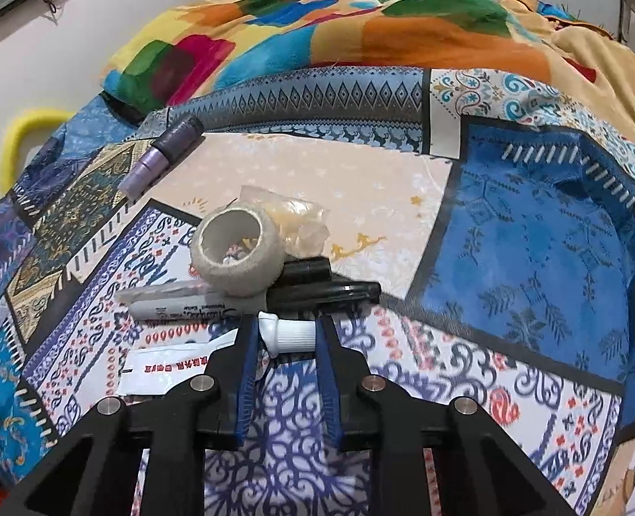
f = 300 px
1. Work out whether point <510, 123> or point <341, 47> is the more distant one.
point <341, 47>
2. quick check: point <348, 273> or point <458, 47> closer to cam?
point <348, 273>
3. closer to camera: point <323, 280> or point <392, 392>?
point <392, 392>
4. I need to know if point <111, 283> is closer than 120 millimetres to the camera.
no
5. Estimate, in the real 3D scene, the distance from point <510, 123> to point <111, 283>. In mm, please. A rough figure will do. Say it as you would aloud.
three hundred nine millimetres
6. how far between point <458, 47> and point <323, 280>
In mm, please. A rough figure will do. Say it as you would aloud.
two hundred forty-eight millimetres
